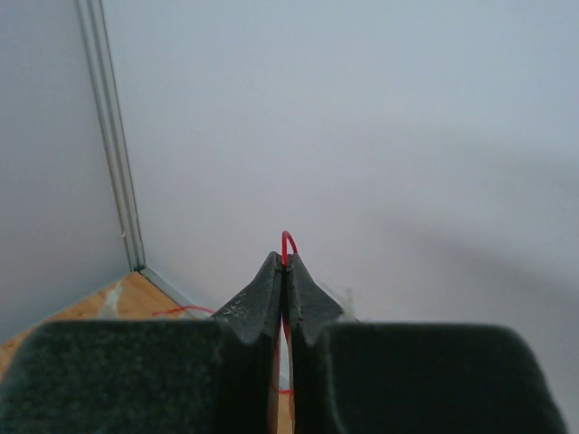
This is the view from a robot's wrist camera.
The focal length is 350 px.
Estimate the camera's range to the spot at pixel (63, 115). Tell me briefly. About 63.5 cm from the camera.
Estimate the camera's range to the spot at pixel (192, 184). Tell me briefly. About 61.8 cm from the camera.
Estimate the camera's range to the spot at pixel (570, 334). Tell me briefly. About 32.1 cm from the camera.
